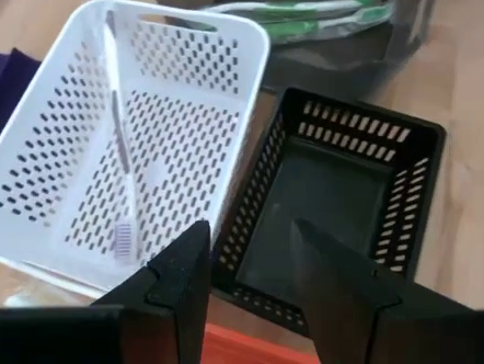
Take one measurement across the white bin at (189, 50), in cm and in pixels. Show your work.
Actual size ~ 19.3 cm
Opposite edges: (64, 289), (157, 5)
Size in the image = sqrt((157 - 64)**2 + (289 - 5)**2) = 299 px
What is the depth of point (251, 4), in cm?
30.1
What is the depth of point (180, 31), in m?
0.261
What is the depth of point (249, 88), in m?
0.291
